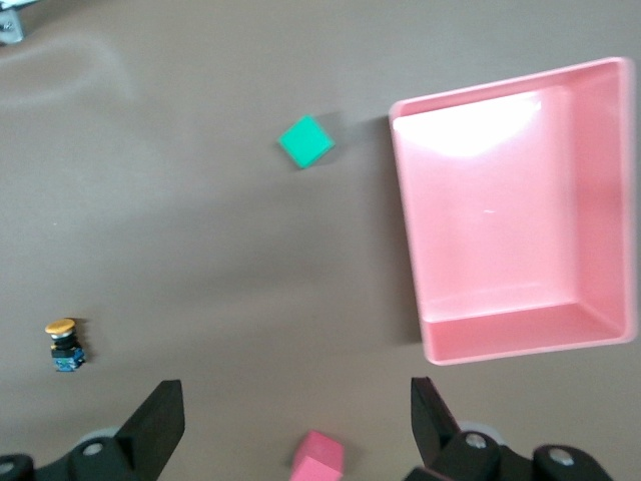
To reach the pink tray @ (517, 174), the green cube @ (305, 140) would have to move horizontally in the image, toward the right.
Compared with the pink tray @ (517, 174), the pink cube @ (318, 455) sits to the left in the photo.
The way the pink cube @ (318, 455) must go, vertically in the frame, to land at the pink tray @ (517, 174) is up.
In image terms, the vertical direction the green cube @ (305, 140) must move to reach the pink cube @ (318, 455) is down.
